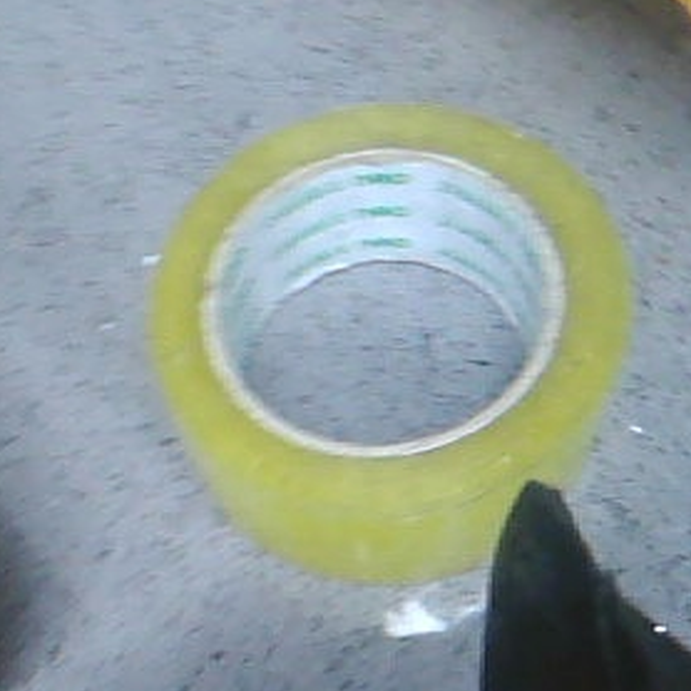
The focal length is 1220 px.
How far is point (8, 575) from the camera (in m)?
0.313
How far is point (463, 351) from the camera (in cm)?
32.4
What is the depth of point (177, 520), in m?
0.313
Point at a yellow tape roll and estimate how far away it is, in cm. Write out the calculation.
Position in the image: (448, 190)
Endpoints: (294, 559), (468, 115)
Apparent size = sqrt((468 - 294)**2 + (559 - 115)**2) = 477 px
True size ~ 11.6 cm
Depth = focal length * true size / apparent size = 1220 * 11.6 / 477 = 29.7 cm
